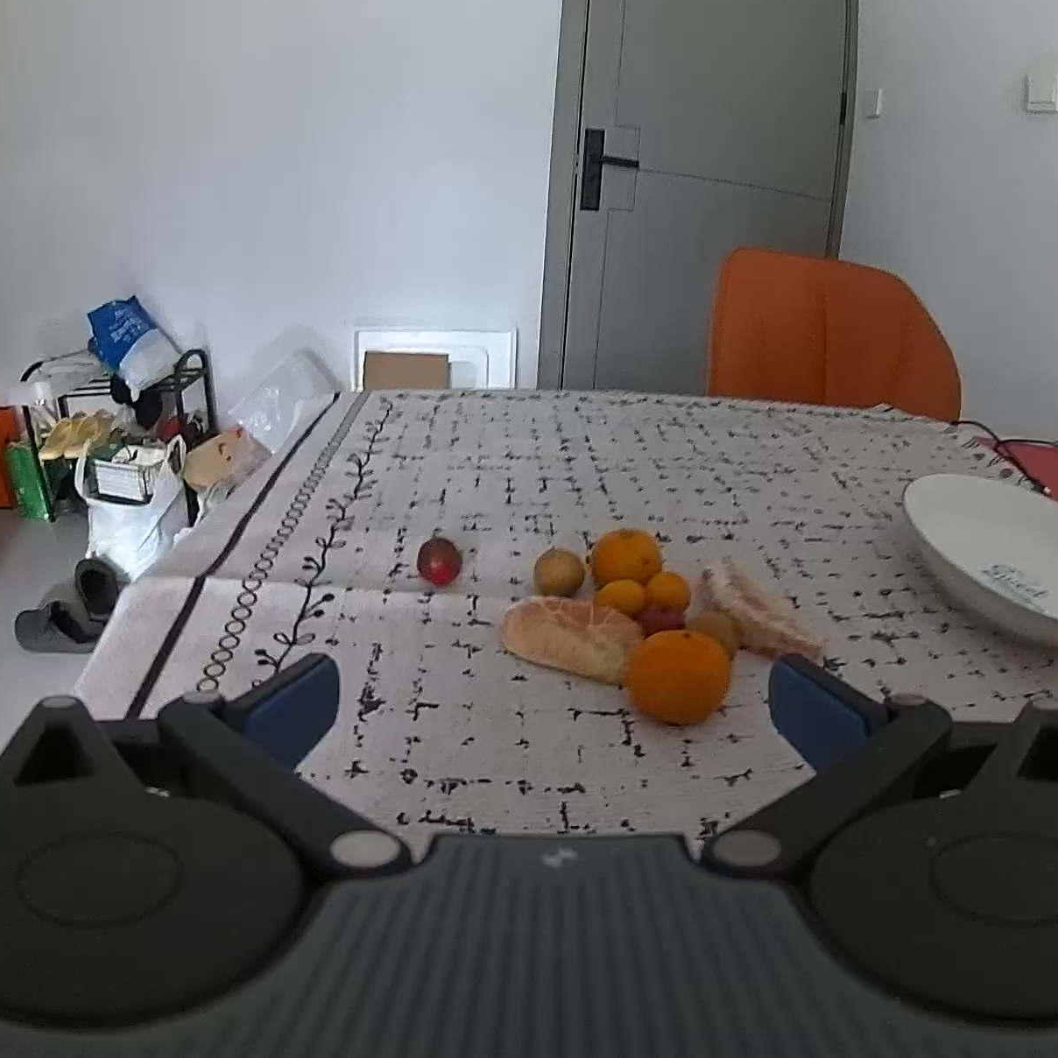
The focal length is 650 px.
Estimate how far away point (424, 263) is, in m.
1.699
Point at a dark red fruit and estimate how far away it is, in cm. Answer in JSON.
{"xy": [440, 561], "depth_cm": 33.3}
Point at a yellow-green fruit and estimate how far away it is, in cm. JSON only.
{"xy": [556, 569], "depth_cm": 33.3}
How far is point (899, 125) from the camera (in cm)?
134.7
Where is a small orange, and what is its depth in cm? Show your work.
Position in the image: (678, 672)
Edges: (627, 677), (730, 677)
Span in pixels = 730 − 627 = 103 px
True span ≈ 4.3 cm
Depth = focal length × true span / span in pixels = 650 × 4.3 / 103 = 27.1 cm
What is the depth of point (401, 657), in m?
0.286
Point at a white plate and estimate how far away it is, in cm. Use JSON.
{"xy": [1019, 557], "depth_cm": 39.1}
